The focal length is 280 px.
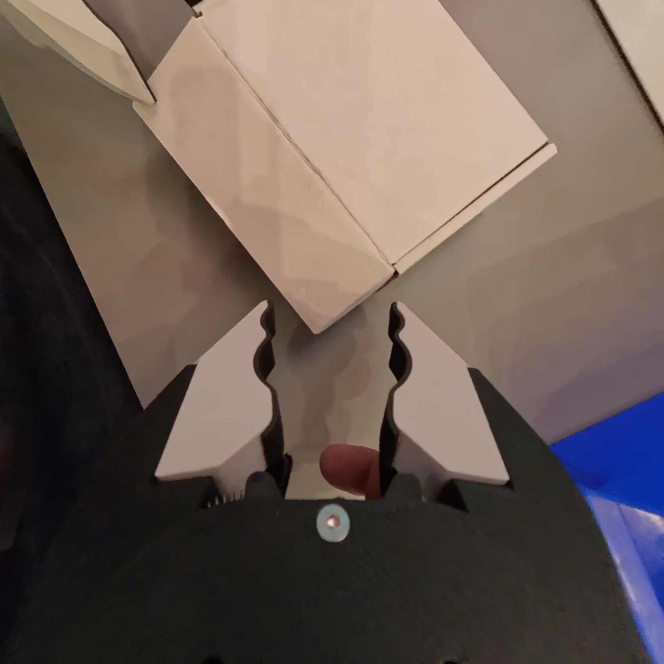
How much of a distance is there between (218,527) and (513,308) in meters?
0.21

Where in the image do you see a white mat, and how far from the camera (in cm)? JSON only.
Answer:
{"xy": [639, 46], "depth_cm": 20.7}

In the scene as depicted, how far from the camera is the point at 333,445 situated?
12.8cm

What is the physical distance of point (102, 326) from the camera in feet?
0.57

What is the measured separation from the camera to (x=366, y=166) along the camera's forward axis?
130 mm

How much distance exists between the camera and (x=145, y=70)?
0.590ft

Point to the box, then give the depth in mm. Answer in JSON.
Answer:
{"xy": [377, 126], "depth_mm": 129}

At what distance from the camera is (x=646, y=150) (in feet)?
0.68

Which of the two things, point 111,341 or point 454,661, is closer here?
point 454,661

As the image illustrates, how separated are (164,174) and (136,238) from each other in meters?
0.04

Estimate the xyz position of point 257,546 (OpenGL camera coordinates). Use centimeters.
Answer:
(-1.2, -3.6, -4.7)

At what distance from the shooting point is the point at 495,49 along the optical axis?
7.93 inches

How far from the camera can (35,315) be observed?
0.16 m

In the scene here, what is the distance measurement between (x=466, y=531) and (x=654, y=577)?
26.8 cm

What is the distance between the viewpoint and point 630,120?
0.21m

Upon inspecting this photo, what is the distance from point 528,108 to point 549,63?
40 millimetres

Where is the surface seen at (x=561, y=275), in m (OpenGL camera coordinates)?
(0.162, 0.040, -0.196)

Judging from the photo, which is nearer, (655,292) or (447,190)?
(447,190)

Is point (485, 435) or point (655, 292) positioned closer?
point (485, 435)
